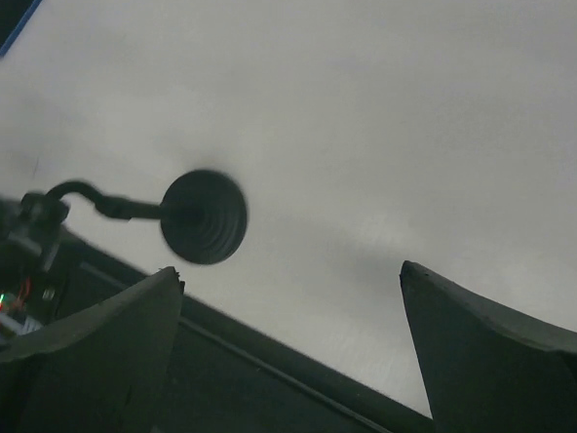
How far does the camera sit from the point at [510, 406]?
Depth: 0.073 m.
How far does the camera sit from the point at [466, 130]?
Depth: 0.359 m.
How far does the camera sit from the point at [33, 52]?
Depth: 0.562 m.
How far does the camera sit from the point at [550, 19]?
Depth: 0.342 m.
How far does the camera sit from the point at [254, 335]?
Depth: 0.420 m.
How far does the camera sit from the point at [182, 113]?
Depth: 0.468 m.
